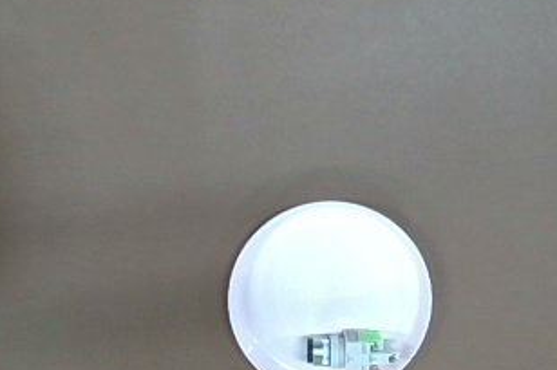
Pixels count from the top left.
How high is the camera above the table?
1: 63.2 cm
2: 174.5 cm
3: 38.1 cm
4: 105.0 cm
1
